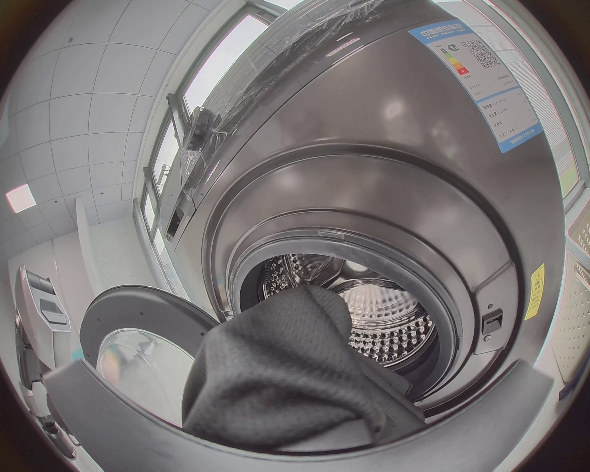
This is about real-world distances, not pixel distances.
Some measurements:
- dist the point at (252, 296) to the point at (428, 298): 0.259 m
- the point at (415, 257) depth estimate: 0.107 m
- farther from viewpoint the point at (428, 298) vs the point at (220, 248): the point at (220, 248)
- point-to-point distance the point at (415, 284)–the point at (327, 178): 0.112 m
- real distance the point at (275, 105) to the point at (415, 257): 0.174 m
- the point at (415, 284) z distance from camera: 0.107 m
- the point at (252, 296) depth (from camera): 0.271 m
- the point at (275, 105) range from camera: 0.116 m
